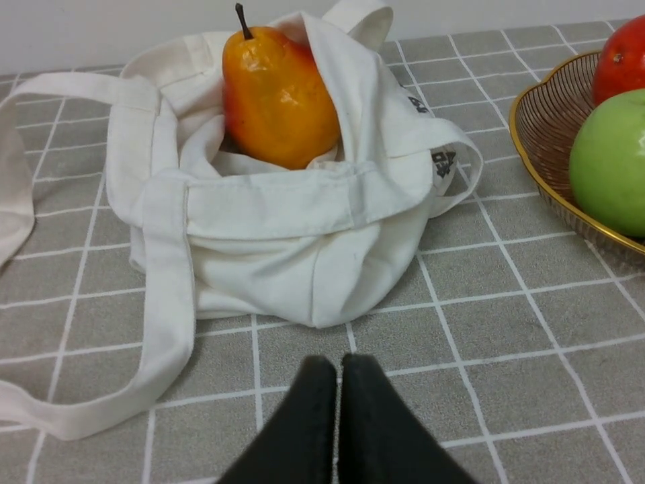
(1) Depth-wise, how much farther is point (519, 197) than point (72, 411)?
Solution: 12.1 cm
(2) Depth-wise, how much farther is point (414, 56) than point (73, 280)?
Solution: 18.6 cm
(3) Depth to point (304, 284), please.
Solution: 29.6 cm
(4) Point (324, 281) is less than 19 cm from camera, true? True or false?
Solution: false
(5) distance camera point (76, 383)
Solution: 28.8 cm
